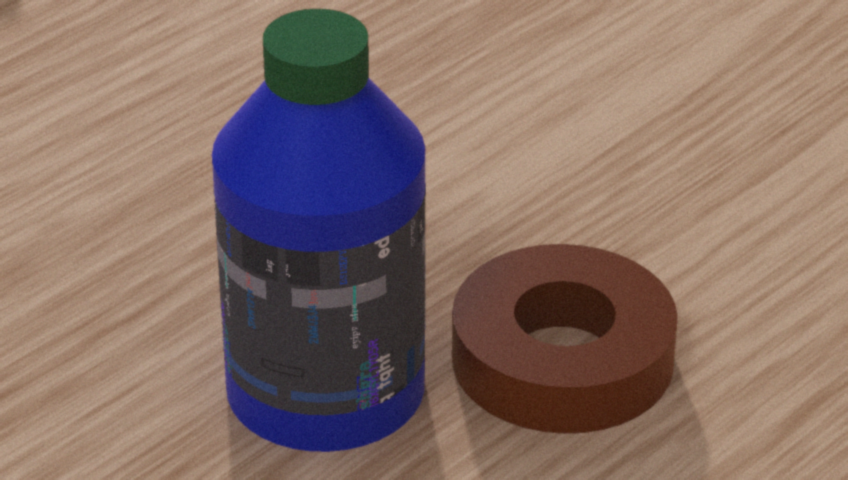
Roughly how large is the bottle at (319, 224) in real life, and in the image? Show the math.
Physical size: about 13.8 cm
Edges: (319, 8), (319, 451)
Size in pixels = 451 - 8 = 443 px
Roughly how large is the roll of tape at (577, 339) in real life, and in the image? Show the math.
Physical size: about 6.9 cm
Edges: (452, 339), (675, 339)
Size in pixels = 675 - 452 = 223 px
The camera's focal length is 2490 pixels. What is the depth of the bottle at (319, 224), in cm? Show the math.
Distance from the camera = focal length * physical size / size in pixels = 2490 * 13.8 / 443 = 77.6 cm
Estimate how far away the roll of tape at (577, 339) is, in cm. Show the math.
Distance from the camera = focal length * physical size / size in pixels = 2490 * 6.9 / 223 = 77.0 cm
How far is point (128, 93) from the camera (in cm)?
91.0
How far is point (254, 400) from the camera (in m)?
0.755
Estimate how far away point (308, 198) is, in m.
0.702
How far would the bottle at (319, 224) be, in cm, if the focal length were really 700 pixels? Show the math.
Distance from the camera = focal length * physical size / size in pixels = 700 * 13.8 / 443 = 21.8 cm
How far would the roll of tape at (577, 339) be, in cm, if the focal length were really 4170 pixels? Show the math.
Distance from the camera = focal length * physical size / size in pixels = 4170 * 6.9 / 223 = 129.0 cm
